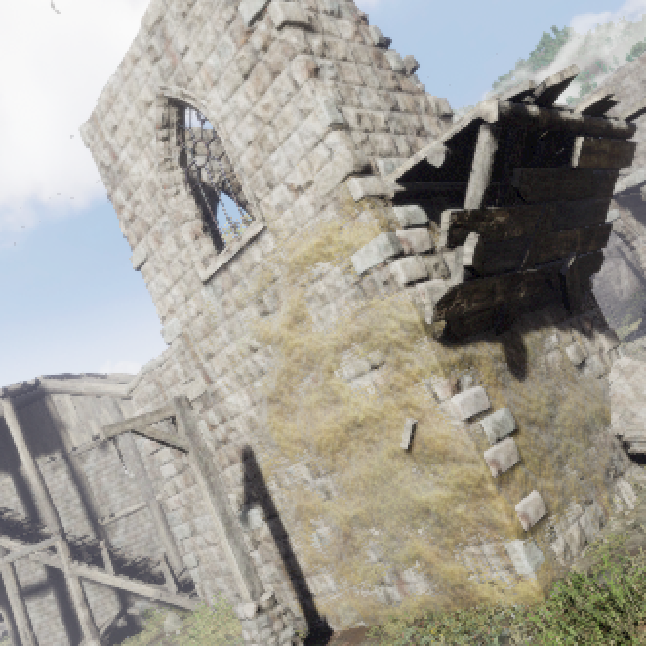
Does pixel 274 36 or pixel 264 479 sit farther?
pixel 264 479

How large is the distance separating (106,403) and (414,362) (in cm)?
1748

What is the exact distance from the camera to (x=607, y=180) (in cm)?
1164

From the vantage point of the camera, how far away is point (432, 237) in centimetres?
978

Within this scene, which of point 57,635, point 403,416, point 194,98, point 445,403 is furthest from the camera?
point 57,635

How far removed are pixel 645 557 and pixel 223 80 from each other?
9460mm

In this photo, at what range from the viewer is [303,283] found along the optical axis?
10109mm

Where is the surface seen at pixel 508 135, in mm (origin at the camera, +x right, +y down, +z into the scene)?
(2567, -2541, 8949)

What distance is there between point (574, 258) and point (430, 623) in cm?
654

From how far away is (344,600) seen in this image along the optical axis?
10.7 metres

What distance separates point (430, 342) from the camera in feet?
28.5

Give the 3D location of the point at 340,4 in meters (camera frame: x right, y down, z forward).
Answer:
(0.29, -5.10, 10.76)

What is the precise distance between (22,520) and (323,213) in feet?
65.3

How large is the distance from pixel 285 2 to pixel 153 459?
1731 centimetres

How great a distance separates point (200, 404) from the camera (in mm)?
12751

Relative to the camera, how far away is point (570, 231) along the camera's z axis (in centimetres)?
1100

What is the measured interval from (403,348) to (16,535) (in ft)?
61.6

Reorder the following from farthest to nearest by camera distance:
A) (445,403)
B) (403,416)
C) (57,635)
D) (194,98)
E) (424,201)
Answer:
1. (57,635)
2. (194,98)
3. (424,201)
4. (403,416)
5. (445,403)

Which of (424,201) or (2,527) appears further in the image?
(2,527)

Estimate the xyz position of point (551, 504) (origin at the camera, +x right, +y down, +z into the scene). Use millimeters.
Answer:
(3379, 2708, 8975)

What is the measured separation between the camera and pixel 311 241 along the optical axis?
984cm

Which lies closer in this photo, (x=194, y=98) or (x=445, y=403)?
(x=445, y=403)

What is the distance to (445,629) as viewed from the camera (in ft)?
28.7
